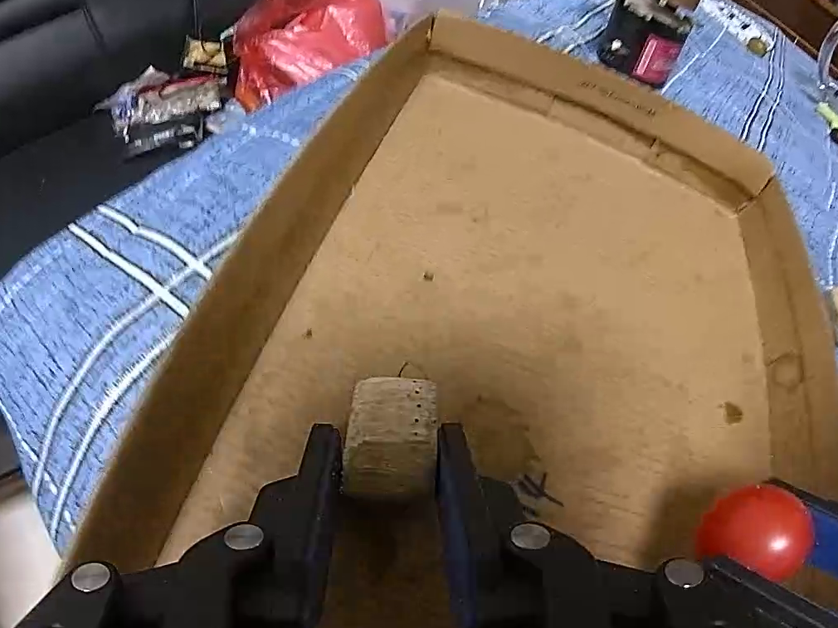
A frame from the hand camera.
I'd like to know the width of the pale round chunk. [cm]
2.0 centimeters.

Who's farther from the camera here, the pale round chunk or the blue cloth?
The blue cloth.

What does the pale round chunk measure lengthwise (cm)?
2.9 centimeters.

Please estimate how far the blue cloth seen at (x=95, y=295) lies from the pale round chunk seen at (x=392, y=428). [cm]
11.1 centimeters.

